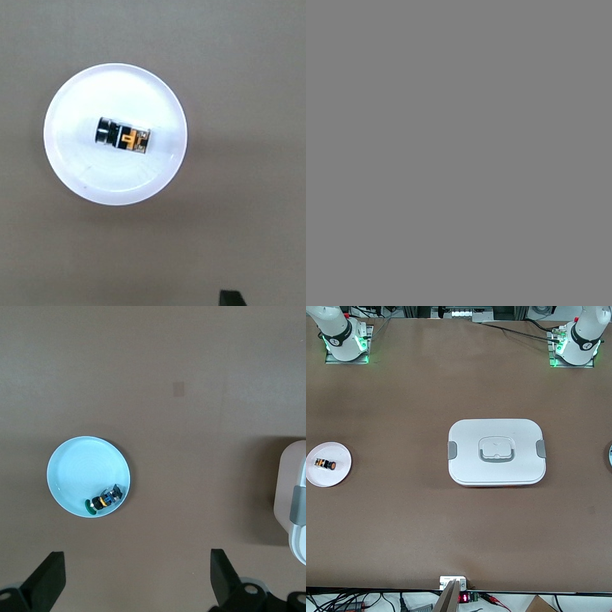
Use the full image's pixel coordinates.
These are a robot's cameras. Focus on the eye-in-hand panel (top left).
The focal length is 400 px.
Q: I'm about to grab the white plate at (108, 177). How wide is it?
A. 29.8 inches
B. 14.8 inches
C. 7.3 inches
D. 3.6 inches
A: C.
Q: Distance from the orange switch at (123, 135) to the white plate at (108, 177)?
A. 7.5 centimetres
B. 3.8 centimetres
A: A.
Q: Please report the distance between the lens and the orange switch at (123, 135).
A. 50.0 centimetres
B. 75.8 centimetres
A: A.
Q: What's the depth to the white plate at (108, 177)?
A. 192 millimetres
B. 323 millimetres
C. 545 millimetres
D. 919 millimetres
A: C.
